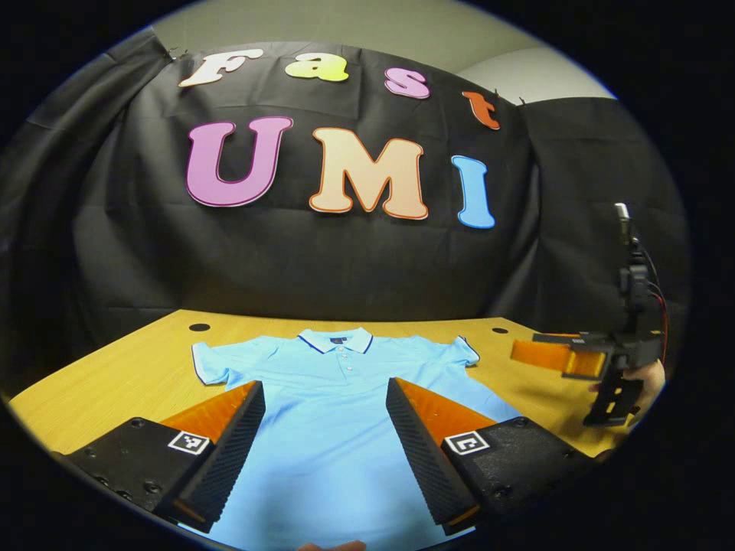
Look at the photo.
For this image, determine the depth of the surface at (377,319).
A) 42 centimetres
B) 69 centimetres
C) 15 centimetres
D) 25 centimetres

B

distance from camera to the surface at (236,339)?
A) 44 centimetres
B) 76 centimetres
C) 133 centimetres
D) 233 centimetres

A

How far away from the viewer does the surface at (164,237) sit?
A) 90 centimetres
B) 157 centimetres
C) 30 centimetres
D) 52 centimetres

D

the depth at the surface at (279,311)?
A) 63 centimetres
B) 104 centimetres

A

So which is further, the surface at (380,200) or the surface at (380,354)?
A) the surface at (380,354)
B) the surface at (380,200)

B

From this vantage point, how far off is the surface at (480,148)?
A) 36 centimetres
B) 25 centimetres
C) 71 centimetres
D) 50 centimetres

C

